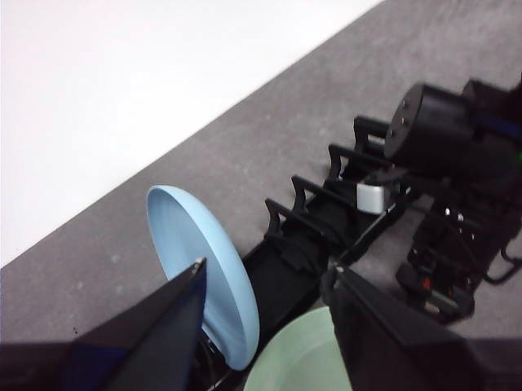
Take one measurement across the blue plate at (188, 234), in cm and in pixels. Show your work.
Real size ≈ 18.7 cm
Edge pixels: (151, 187), (257, 345)
Size in pixels = √((257 − 151)² + (345 − 187)²) = 190 px
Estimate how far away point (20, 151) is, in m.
0.640
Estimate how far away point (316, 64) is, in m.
0.857
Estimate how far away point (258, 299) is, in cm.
45.7
